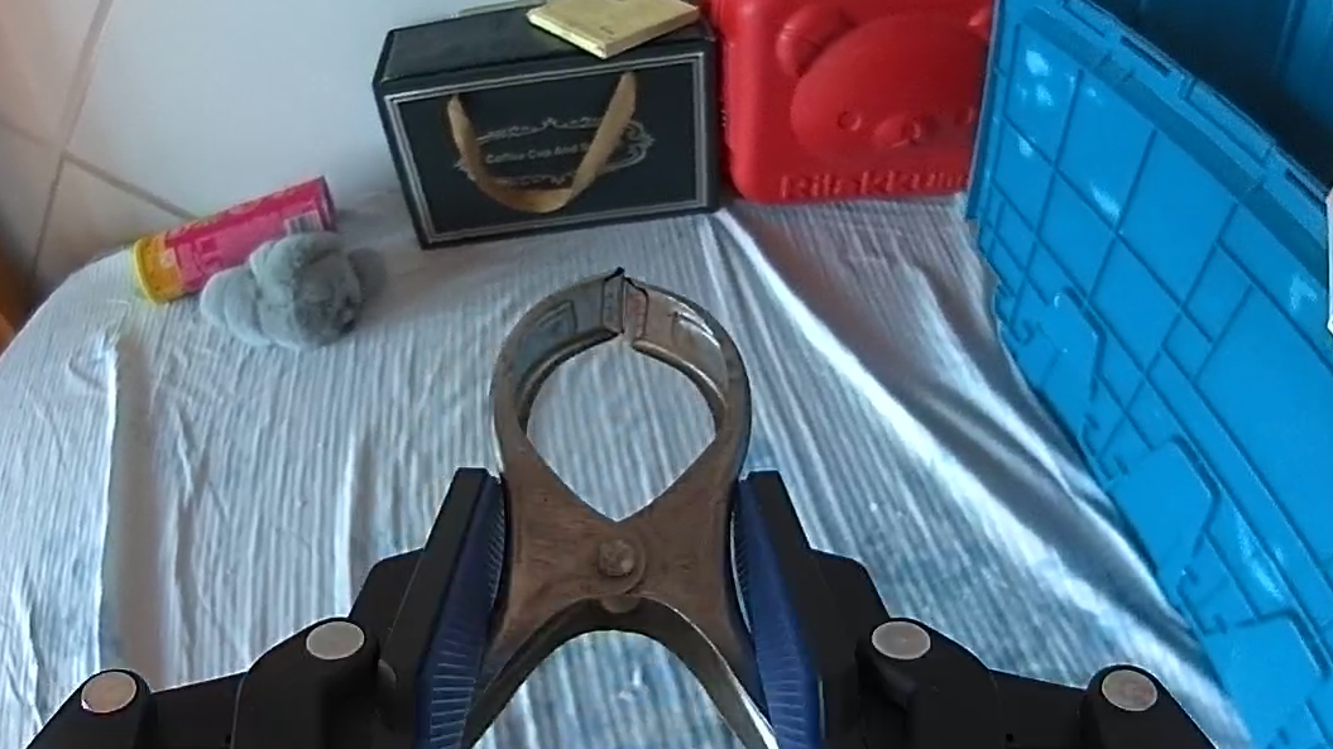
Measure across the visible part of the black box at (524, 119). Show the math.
Real size: about 27.7 cm
Opposite edges: (387, 138), (715, 93)
Size in the image = sqrt((715 - 387)^2 + (138 - 93)^2) = 331 px
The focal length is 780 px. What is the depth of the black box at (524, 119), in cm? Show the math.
Depth = focal length * real size / size in the image = 780 * 27.7 / 331 = 65.3 cm
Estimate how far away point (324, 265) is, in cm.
62.4
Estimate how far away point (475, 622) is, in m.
0.095
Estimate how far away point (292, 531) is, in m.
0.511
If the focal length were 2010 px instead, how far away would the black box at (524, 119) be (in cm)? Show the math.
Depth = focal length * real size / size in the image = 2010 * 27.7 / 331 = 168.2 cm
